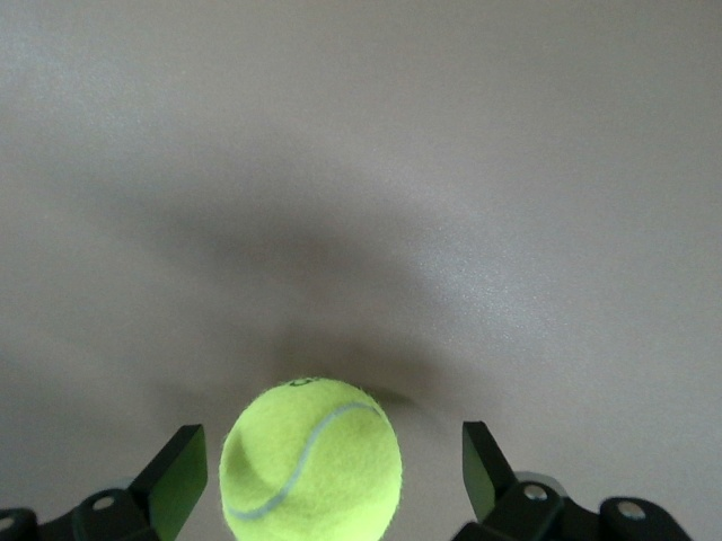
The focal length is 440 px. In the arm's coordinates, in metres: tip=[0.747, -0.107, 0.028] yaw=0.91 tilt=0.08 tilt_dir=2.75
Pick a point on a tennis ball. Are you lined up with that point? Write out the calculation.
Tennis ball: pixel (309, 472)
Going straight down, the gripper lands at: (335, 431)
Error right in the image ≈ -0.006 m
Error up in the image ≈ -0.004 m
Image right, in the arm's axes = (cos(yaw), sin(yaw)) = (cos(0.91), sin(0.91)) = (0.614, 0.790)
Image up, in the arm's axes = (-sin(yaw), cos(yaw)) = (-0.790, 0.614)
Move = error right × image right + error up × image up = -0.006 × (0.614, 0.790) + (-0.004) × (-0.790, 0.614) = (-0.001, -0.007) m
New position = tip + move = (0.747, -0.107) + (-0.001, -0.007) = (0.746, -0.114) m
Distance to move = √((-0.001)² + (-0.007)²) = 0.007 m
Lined up (within 0.02 m)? 0.007 < 0.02, so yes
